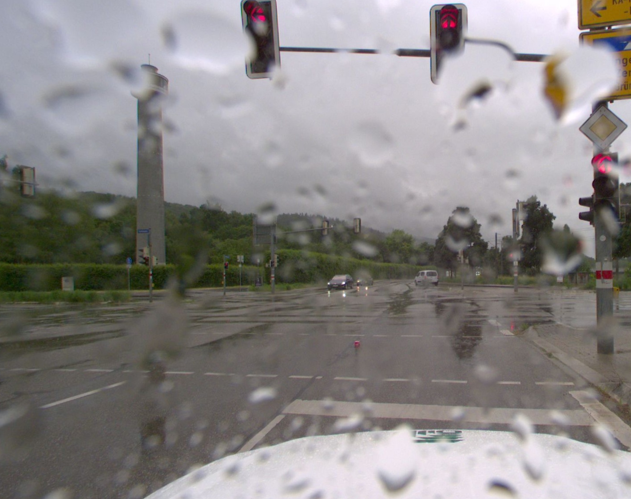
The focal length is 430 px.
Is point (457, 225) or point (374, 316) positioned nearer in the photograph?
point (374, 316)

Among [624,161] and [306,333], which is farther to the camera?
[306,333]

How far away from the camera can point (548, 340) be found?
7874 millimetres

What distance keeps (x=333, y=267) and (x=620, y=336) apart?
52786 millimetres

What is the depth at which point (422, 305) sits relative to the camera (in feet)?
60.8

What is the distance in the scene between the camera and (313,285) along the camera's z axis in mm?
47750

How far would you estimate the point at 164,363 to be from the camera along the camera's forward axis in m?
8.18

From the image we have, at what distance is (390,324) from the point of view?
12031 millimetres

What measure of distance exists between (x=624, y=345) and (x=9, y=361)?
11265 millimetres

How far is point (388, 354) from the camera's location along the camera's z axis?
7527 millimetres

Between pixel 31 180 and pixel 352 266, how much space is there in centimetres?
5497

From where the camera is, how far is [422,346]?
26.6 feet

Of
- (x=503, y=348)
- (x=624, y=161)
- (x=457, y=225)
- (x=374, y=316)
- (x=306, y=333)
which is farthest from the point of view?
(x=457, y=225)

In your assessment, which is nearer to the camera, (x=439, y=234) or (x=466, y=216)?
(x=466, y=216)

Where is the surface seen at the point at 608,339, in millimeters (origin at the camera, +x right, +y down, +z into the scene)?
(6033, 1834, 7726)

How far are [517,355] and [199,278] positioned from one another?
159 feet

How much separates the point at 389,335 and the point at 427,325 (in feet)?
6.88

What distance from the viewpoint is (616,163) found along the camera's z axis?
623 cm

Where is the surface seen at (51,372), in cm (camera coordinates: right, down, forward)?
(-398, 194, 795)

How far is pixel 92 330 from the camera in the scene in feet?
46.2

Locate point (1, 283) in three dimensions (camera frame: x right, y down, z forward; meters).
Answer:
(-27.86, 3.26, 48.37)

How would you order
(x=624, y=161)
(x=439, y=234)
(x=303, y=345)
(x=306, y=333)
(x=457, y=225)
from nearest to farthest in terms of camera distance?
1. (x=624, y=161)
2. (x=303, y=345)
3. (x=306, y=333)
4. (x=457, y=225)
5. (x=439, y=234)

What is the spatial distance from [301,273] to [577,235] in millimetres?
46005
